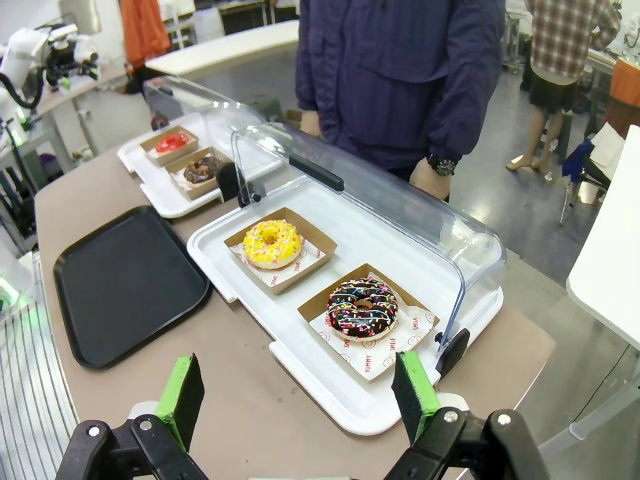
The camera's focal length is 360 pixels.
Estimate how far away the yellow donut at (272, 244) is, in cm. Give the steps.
Actual span ≈ 9.0 cm
Edge pixels: (244, 244), (301, 244)
Span in pixels = 301 - 244 = 57 px
Depth = focal length * actual span / span in pixels = 360 * 9.0 / 57 = 56.8 cm
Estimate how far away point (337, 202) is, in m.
0.68
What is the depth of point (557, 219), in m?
1.91
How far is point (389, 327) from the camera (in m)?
0.44
